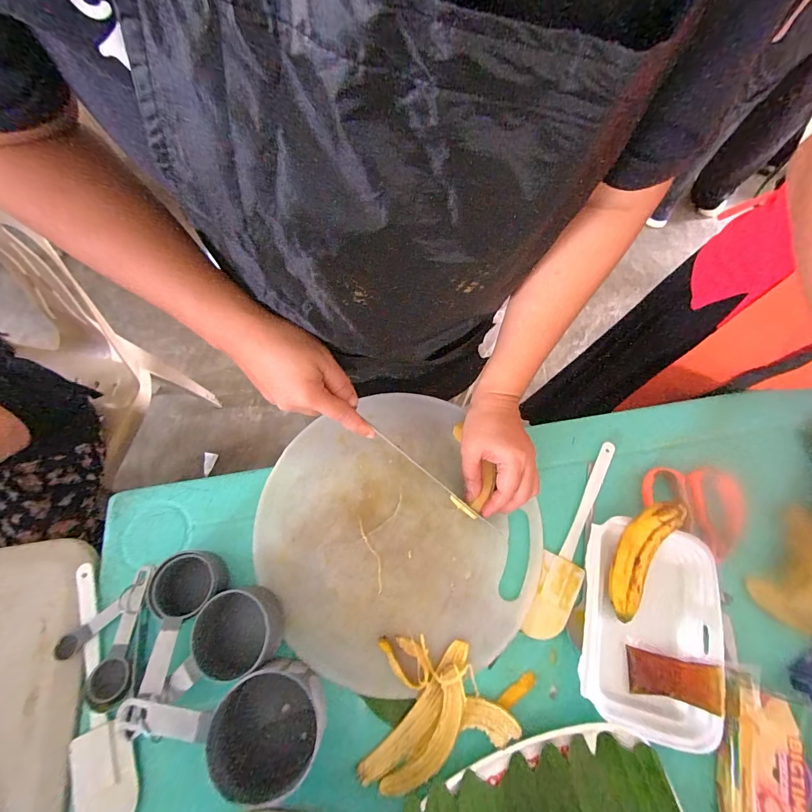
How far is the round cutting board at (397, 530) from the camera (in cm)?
39.3
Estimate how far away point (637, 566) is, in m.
0.354
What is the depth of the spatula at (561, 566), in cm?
40.3
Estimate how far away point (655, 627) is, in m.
0.349
